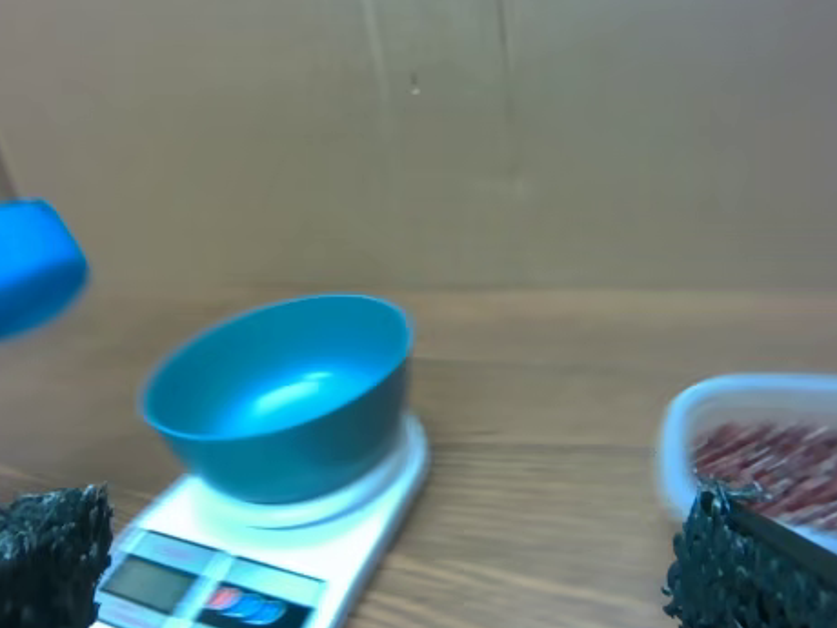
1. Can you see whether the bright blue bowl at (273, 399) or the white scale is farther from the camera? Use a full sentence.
Of the bright blue bowl at (273, 399) and the white scale, the one farther from the camera is the bright blue bowl.
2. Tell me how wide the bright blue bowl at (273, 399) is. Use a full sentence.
The span of the bright blue bowl at (273, 399) from edge to edge is 5.3 inches.
